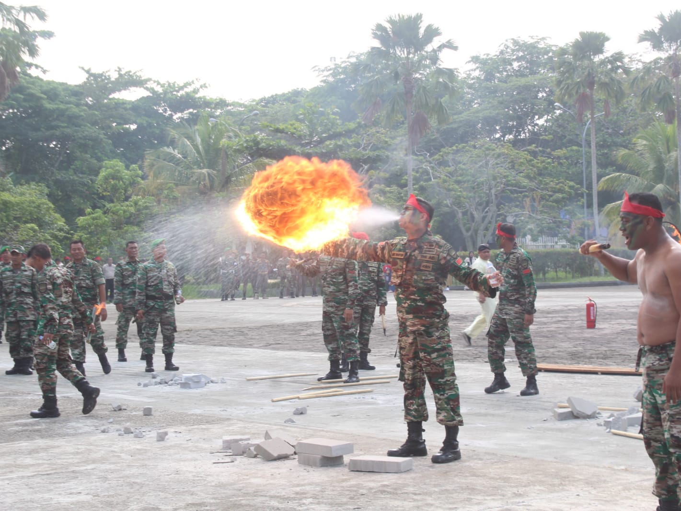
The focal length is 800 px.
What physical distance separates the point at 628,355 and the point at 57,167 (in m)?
40.1

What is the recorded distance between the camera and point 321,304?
3104cm

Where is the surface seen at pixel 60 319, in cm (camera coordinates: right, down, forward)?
(-310, 70, 875)

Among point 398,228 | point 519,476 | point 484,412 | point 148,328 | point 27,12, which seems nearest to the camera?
point 519,476

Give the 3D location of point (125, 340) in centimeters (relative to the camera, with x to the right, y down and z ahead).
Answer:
(-392, 154, 1448)

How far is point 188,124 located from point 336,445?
5008cm

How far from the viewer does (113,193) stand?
37.0 metres

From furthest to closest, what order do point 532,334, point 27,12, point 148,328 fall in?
point 27,12
point 532,334
point 148,328

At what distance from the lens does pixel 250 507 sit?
16.4 feet

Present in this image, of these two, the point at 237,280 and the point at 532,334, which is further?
the point at 237,280

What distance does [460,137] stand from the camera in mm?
53617

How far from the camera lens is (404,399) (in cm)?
640

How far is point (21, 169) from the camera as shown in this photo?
45935mm

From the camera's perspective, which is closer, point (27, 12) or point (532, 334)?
point (532, 334)

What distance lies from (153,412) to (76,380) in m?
0.91

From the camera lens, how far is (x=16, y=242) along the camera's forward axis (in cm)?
2938

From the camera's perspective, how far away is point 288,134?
3959cm

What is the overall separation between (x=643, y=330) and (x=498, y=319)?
513cm

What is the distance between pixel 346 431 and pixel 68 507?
306cm

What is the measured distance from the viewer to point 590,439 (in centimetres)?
691

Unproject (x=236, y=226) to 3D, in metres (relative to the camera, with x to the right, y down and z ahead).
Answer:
(-5.17, -1.41, 39.34)

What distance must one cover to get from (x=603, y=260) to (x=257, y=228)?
402cm

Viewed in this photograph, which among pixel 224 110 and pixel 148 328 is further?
pixel 224 110
